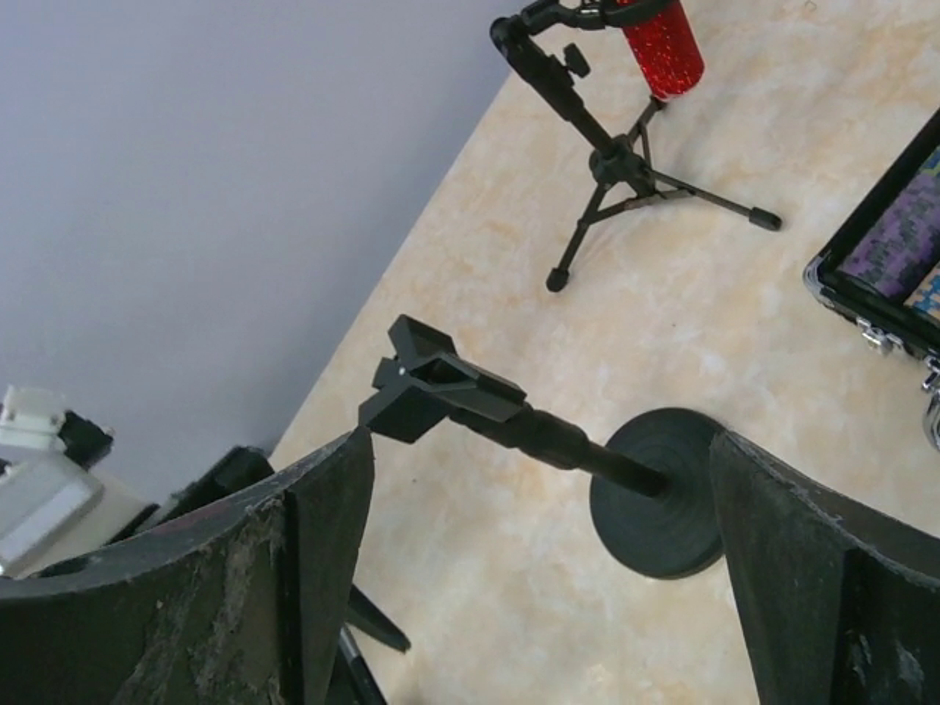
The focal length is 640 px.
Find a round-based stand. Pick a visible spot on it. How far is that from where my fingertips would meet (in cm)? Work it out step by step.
Where the fingertips would meet: at (541, 444), depth ≈ 14.9 cm
Round-based stand: at (660, 535), depth ≈ 39.4 cm
Ahead = object depth - fingertip depth = 39.4 - 14.9 = 24.5 cm
Right of the fingertips ≈ 6.7 cm
Down from the fingertips ≈ 9.0 cm
Total distance = √(ahead² + right² + down²) = √(24.5² + 6.7² + 9.0²) = 26.9 cm
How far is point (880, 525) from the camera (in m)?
0.091
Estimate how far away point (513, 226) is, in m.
0.626
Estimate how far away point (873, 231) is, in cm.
34.9
